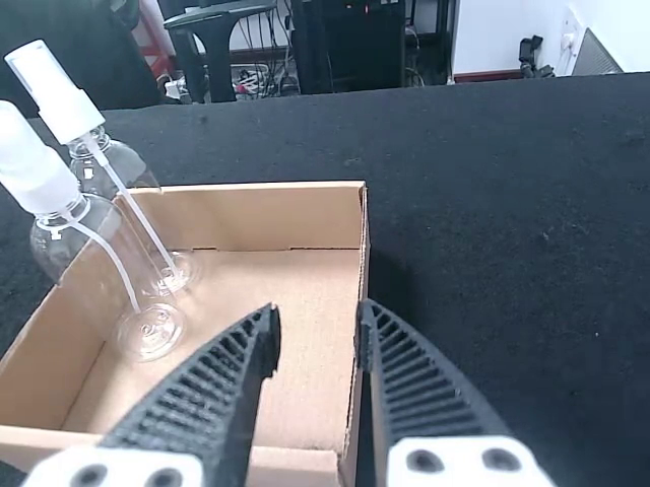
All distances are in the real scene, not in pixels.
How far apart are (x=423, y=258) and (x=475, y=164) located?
0.113 m

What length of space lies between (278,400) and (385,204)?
0.570ft

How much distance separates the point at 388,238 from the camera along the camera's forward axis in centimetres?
33.9

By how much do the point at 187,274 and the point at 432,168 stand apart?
21.5cm

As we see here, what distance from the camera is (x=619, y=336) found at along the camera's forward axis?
263mm

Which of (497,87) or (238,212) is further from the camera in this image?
(497,87)

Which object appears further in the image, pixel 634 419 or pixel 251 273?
pixel 251 273

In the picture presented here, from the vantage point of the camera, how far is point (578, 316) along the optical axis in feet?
0.903

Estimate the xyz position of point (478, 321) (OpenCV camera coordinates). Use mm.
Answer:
(90, 47, 281)

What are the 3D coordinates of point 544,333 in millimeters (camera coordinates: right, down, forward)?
(124, 52, 270)

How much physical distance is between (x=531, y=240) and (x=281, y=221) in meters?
0.175

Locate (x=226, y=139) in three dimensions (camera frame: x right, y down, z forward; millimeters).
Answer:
(-107, -106, 463)

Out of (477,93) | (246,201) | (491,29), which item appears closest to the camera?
(246,201)

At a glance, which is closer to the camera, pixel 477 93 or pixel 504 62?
pixel 477 93

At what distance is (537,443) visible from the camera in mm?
229

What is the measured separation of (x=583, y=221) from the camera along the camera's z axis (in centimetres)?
32.5

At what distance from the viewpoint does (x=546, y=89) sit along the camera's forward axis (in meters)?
0.441

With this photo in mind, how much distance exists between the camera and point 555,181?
35.8cm

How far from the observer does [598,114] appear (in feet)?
1.332

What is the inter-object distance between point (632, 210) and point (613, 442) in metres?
0.175

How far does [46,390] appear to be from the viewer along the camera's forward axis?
0.264m

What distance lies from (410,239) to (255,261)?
11.6cm

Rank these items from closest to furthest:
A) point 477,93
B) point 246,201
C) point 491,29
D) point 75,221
1. point 75,221
2. point 246,201
3. point 477,93
4. point 491,29
